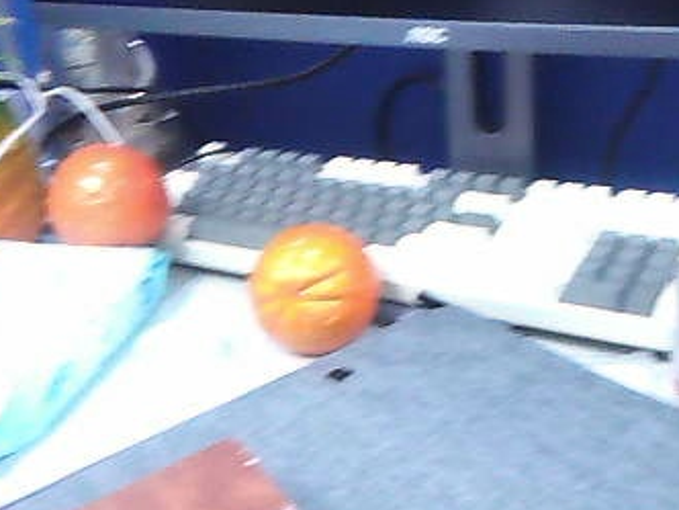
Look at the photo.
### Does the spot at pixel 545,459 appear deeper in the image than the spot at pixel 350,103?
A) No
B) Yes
A

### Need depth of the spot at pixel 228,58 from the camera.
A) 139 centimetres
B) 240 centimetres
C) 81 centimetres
C

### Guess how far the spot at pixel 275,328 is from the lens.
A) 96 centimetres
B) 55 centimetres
B

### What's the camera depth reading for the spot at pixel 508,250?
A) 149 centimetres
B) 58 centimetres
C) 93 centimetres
B

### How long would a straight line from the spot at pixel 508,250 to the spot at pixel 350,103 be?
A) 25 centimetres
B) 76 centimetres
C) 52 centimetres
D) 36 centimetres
A

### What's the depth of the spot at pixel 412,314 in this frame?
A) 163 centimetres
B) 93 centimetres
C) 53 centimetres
C

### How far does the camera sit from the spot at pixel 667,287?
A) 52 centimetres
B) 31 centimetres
A

